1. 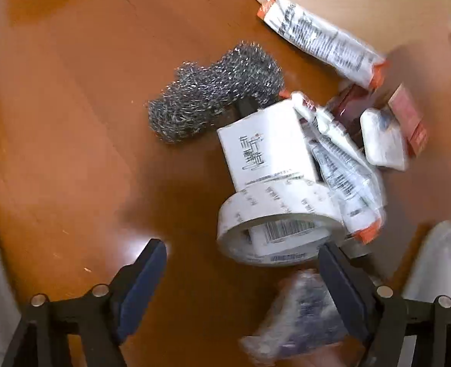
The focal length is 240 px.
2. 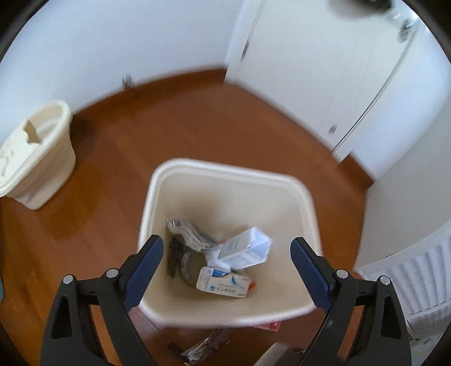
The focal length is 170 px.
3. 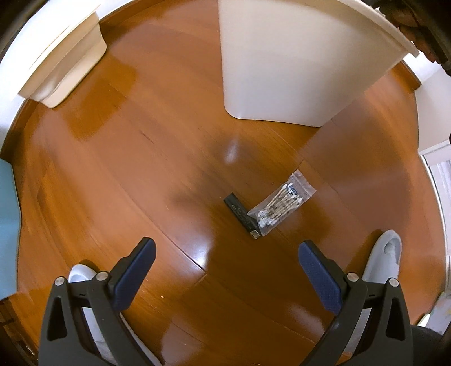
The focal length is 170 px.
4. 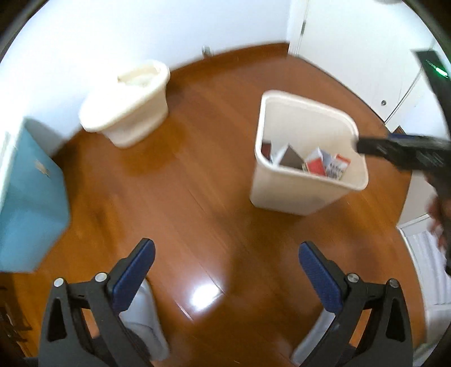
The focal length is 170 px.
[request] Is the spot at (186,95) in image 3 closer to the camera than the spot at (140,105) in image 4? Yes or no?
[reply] yes
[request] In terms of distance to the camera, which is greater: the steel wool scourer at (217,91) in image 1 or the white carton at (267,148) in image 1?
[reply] steel wool scourer
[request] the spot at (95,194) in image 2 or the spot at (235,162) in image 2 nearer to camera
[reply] spot at (95,194) in image 2
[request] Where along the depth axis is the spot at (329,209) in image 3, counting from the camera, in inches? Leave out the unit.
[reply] 11.7
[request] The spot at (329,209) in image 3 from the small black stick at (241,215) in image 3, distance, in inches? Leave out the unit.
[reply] 7.1
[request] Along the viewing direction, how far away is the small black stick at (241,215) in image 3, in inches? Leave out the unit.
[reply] 11.0
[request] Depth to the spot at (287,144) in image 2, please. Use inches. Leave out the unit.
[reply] 34.0
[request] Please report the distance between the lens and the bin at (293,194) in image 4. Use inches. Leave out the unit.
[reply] 13.6
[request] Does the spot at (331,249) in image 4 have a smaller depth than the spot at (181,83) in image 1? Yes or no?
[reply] no
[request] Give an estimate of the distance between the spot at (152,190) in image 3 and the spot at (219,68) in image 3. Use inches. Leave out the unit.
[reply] 12.2
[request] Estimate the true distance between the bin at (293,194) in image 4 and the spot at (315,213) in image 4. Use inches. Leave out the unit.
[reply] 8.2
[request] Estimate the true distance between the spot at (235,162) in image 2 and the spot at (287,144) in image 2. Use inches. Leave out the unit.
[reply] 14.5
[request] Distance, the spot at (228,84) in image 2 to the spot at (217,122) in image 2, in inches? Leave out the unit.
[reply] 21.6
